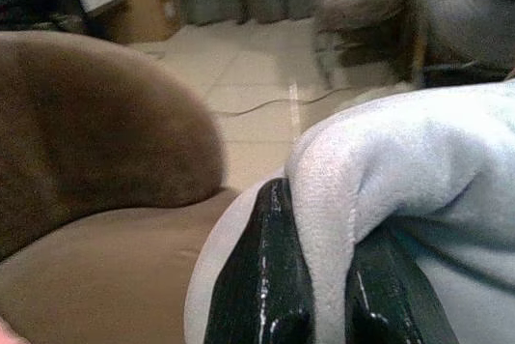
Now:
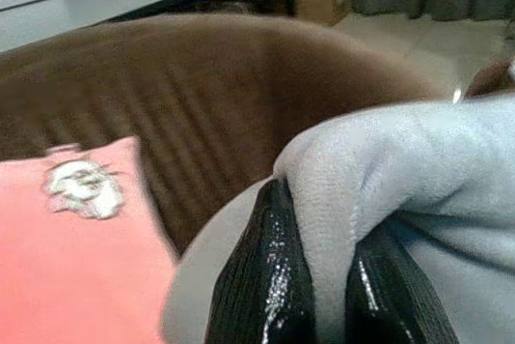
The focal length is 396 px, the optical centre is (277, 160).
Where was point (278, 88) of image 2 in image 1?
[36, 91]
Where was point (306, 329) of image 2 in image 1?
on the gripper
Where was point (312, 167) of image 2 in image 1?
moved
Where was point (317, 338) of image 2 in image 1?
on the gripper
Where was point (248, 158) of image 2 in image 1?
[20, 160]
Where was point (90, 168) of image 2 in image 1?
out of view
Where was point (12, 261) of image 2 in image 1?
out of view
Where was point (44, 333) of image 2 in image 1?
out of view
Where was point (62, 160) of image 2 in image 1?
out of view
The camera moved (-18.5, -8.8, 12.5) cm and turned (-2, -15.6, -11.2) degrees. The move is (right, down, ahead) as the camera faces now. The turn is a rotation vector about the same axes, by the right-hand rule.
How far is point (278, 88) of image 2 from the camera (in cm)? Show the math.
Same point in image 1: (36, 91)
Lens distortion: small
Corrected for the turn = (36, 91) rotated by (2, 15.6, 11.2) degrees = (180, 54)
Shift in x = 180 - 278 = -98 px
Pixels from centre = 180 - 277 = -97 px
Depth = (focal length * move right - pixels from centre * move ahead) / shift = (396 * (-18.5) - (-97) * 12.5) / (-98) = (-7326 - (-1212.5)) / (-98) = -6113.5 / (-98) = 62.4 cm
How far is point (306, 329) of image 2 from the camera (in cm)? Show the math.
Same point in image 1: it moves with the camera, so can't triangulate
Depth by eye ~ 6.0 cm
